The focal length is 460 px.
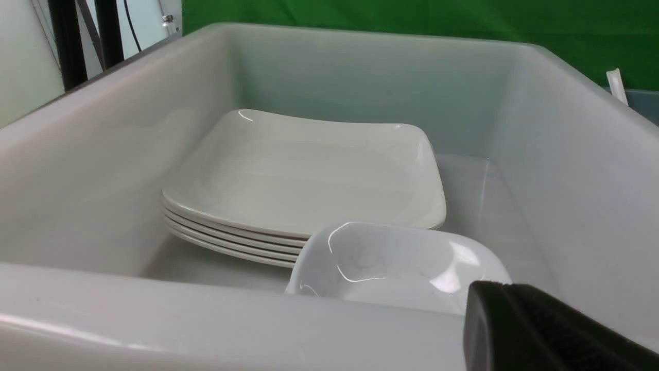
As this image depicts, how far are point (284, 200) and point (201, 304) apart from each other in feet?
0.887

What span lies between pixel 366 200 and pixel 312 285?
187 mm

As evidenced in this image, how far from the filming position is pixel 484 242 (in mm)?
439

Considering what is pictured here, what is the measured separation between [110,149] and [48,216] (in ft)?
0.237

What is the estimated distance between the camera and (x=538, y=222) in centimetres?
44.6

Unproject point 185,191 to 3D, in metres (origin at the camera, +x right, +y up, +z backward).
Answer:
(-0.121, 0.000, -0.389)

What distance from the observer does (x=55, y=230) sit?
0.270 metres

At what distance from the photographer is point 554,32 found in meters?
0.598

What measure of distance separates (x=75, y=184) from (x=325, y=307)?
0.676 feet

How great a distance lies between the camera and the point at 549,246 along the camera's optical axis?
419mm

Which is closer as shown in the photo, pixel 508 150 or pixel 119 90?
pixel 119 90

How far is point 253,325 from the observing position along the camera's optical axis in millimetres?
146

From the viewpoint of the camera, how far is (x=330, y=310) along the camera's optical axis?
15.3 cm

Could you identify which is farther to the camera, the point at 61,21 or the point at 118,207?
the point at 61,21

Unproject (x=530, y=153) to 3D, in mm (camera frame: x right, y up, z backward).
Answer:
(210, 40, -493)

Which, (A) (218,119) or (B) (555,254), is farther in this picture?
(A) (218,119)

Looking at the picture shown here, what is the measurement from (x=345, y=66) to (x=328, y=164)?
15.9 cm

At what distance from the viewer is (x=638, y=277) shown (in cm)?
29.6

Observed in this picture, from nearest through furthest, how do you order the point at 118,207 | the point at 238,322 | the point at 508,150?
the point at 238,322, the point at 118,207, the point at 508,150

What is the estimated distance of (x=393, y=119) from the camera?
1.965 feet

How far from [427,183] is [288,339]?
0.325 m

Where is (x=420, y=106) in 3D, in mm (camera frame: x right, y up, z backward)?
(114, 108, -589)

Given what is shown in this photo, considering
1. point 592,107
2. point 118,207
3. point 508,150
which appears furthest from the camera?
point 508,150
